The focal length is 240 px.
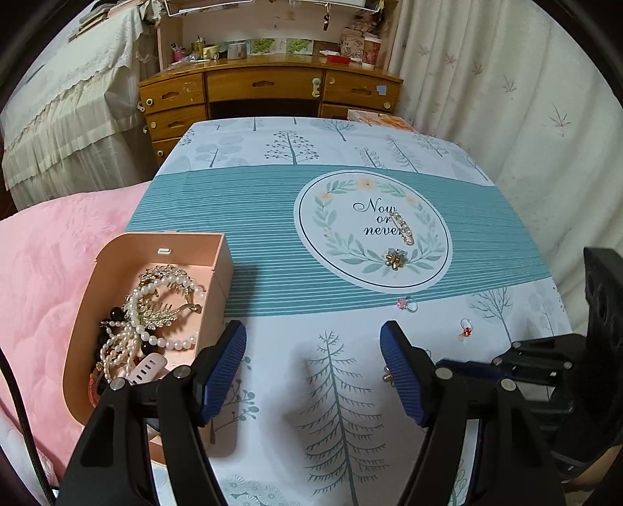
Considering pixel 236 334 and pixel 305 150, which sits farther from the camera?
pixel 305 150

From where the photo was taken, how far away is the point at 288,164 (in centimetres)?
33.1

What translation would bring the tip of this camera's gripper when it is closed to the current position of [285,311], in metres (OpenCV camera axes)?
(-0.021, 0.006, 0.071)

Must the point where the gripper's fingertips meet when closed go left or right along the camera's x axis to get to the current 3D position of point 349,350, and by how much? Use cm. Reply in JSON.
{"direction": "right", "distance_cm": 3.2}

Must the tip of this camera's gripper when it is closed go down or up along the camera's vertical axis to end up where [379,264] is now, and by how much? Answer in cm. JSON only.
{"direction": "up", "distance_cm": 3.4}

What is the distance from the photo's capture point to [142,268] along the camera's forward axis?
0.21 metres

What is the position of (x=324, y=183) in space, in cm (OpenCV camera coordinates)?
(1.9, -10.8, 31.0)

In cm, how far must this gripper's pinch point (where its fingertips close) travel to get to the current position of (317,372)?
6.7

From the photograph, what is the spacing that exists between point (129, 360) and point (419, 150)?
56.0 cm

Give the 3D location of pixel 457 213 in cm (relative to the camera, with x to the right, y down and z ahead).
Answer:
(22.5, -7.7, 31.1)

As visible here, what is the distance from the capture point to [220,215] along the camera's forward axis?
260 millimetres

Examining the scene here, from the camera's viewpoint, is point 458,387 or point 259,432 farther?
point 259,432

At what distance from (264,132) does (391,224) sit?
0.30m

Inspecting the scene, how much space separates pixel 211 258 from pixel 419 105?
1.00 metres

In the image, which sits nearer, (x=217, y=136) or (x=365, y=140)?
(x=217, y=136)

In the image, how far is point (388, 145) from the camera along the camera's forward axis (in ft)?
1.34

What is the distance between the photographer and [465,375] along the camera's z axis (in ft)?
0.41

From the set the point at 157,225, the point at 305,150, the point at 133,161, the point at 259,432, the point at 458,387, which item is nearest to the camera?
the point at 458,387

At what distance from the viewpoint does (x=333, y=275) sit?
0.746 feet

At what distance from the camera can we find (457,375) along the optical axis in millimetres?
70

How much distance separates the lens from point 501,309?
0.22 meters

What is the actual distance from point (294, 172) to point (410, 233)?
17.8cm

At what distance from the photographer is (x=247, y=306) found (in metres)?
0.20

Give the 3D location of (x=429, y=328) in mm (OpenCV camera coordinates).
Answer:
(113, 61, 203)

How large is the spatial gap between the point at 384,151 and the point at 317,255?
11.11 inches

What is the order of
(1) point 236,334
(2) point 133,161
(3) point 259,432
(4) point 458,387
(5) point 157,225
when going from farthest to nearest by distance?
(2) point 133,161 > (5) point 157,225 > (3) point 259,432 > (1) point 236,334 > (4) point 458,387
